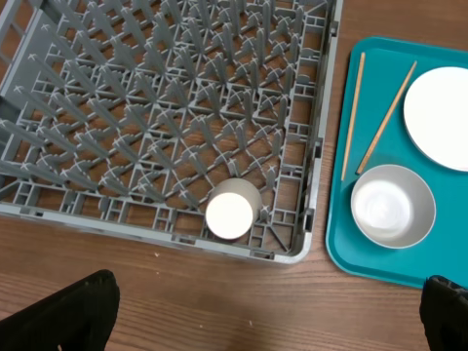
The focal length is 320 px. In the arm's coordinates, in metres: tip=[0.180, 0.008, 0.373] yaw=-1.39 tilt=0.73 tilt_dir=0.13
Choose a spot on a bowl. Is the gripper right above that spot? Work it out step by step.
Bowl: pixel (392, 199)
Spot straight below the gripper: (257, 271)
Gap right in the picture ≈ 0.206 m
Gap up in the picture ≈ 0.109 m
Picture right, in the arm's axes = (cos(yaw), sin(yaw)) = (cos(-1.39), sin(-1.39)) = (0.180, -0.984)
Picture up, in the arm's axes = (-sin(yaw), cos(yaw)) = (0.984, 0.180)
Move = gap right × picture right + gap up × picture up = 0.206 × (0.180, -0.984) + 0.109 × (0.984, 0.180) = (0.144, -0.183) m
New position = tip + move = (0.180, 0.008) + (0.144, -0.183) = (0.324, -0.175) m
Distance to move = √(0.144² + (-0.183)²) = 0.233 m
Lined up (within 0.02 m)? 0.233 ≥ 0.02, so no
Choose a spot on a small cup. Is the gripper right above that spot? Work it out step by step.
Small cup: pixel (234, 206)
Spot straight below the gripper: (257, 271)
Gap right in the picture ≈ -0.029 m
Gap up in the picture ≈ 0.074 m
Picture right, in the arm's axes = (cos(yaw), sin(yaw)) = (cos(-1.39), sin(-1.39)) = (0.180, -0.984)
Picture up, in the arm's axes = (-sin(yaw), cos(yaw)) = (0.984, 0.180)
Move = gap right × picture right + gap up × picture up = -0.029 × (0.180, -0.984) + 0.074 × (0.984, 0.180) = (0.068, 0.042) m
New position = tip + move = (0.180, 0.008) + (0.068, 0.042) = (0.248, 0.050) m
Distance to move = √(0.068² + 0.042²) = 0.080 m
Lined up (within 0.02 m)? 0.080 ≥ 0.02, so no
